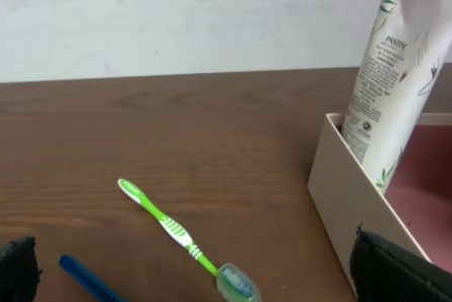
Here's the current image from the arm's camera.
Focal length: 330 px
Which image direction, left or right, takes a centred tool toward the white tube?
Right.
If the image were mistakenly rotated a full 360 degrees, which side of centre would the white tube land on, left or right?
Right.
